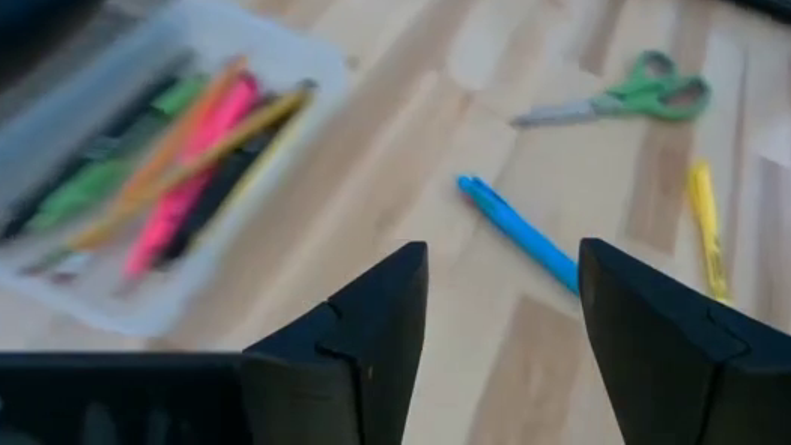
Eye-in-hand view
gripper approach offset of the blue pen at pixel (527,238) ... 0.19 m
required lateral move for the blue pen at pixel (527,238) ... right
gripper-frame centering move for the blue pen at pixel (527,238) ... 0.03 m right, 0.09 m down
